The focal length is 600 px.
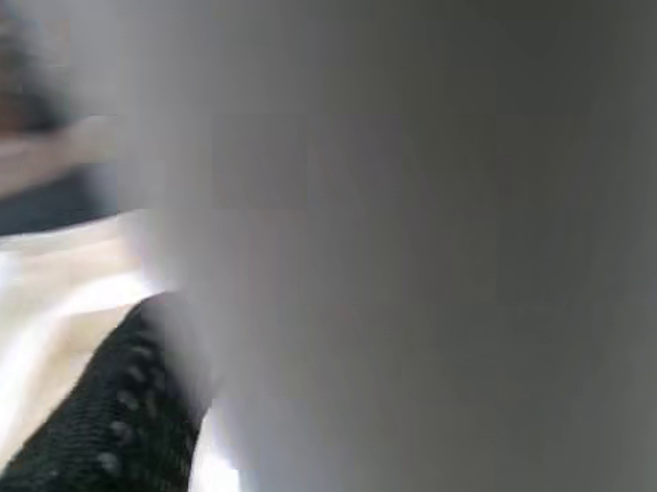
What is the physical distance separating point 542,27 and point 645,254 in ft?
0.07

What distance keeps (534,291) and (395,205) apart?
1.4 centimetres

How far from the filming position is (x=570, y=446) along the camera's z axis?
5.8 centimetres

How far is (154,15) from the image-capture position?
4.6 cm

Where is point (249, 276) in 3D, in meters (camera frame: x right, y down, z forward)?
(-0.007, 0.003, 0.054)

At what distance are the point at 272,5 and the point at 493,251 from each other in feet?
0.08

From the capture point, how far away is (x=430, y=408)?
0.06 m

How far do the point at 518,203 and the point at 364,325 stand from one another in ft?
0.05

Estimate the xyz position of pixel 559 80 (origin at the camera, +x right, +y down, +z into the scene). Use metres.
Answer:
(0.016, -0.011, 0.043)

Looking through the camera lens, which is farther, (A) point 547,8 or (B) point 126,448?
(B) point 126,448

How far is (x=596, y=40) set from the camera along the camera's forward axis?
42 millimetres

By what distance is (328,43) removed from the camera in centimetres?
4.3

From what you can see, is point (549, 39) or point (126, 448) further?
point (126, 448)

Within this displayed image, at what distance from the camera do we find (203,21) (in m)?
0.04

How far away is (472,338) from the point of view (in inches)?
2.04

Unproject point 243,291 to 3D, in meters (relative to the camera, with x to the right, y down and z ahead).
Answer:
(-0.008, 0.004, 0.056)

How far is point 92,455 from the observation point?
0.06 m

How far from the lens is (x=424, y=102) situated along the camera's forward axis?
1.70 inches

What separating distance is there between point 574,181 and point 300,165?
0.02 metres
